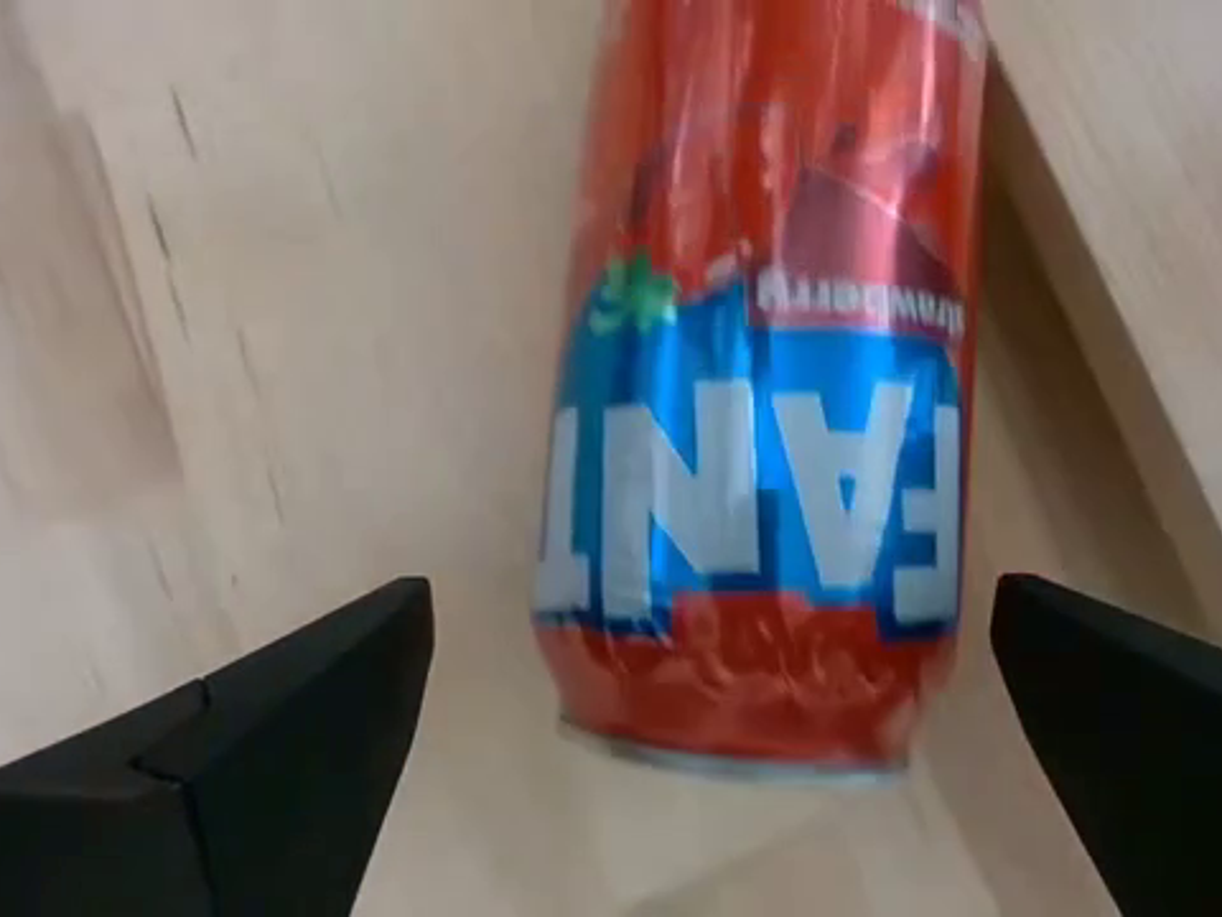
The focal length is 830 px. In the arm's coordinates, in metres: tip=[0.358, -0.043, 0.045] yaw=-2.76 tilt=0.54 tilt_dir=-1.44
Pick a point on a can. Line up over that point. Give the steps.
Can: pixel (749, 551)
Spot straight below the gripper: (730, 604)
Error right in the image ≈ -0.003 m
Error up in the image ≈ 0.006 m
Image right, in the arm's axes = (cos(yaw), sin(yaw)) = (cos(-2.76), sin(-2.76)) = (-0.928, -0.372)
Image up, in the arm's axes = (-sin(yaw), cos(yaw)) = (0.372, -0.928)
Move = error right × image right + error up × image up = -0.003 × (-0.928, -0.372) + 0.006 × (0.372, -0.928) = (0.005, -0.004) m
Goal = tip + move = (0.358, -0.043) + (0.005, -0.004) = (0.363, -0.047) m
Distance to move = √(0.005² + (-0.004)²) = 0.006 m
Already lined up (within 0.02 m)? 0.006 < 0.02, so yes
